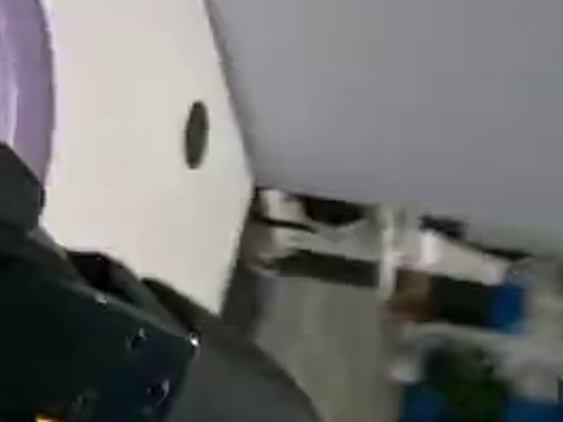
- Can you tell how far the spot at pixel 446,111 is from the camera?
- about 651 millimetres
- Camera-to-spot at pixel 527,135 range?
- about 650 millimetres
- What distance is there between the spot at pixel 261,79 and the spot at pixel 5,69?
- about 321 millimetres
